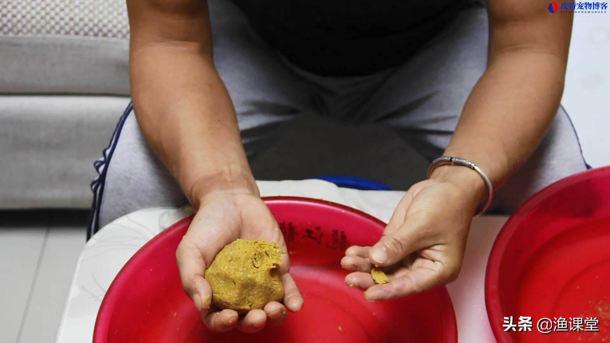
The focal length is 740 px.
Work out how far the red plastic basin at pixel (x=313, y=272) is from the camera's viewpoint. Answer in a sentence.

I'd estimate 0.778 m.

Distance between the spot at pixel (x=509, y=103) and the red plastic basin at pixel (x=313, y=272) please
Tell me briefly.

Around 0.266 m.

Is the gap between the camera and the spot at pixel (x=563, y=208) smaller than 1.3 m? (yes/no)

yes

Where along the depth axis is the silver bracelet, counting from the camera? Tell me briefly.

0.706 m or so.

